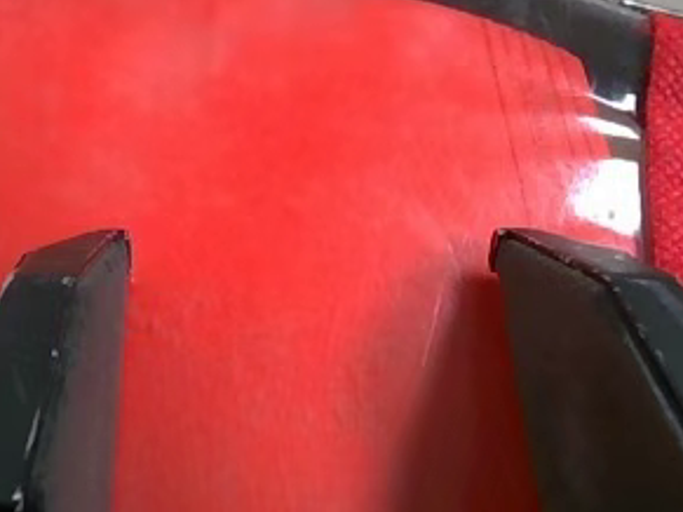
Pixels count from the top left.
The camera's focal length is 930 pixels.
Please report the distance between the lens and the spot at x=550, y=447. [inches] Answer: Around 3.7 inches
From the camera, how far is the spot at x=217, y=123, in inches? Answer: Around 4.8 inches
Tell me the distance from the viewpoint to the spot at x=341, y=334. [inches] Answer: Around 4.2 inches
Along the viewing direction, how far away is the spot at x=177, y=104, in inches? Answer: Around 4.8 inches
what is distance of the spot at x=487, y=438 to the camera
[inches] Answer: Around 4.1 inches
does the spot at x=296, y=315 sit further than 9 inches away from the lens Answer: Nope
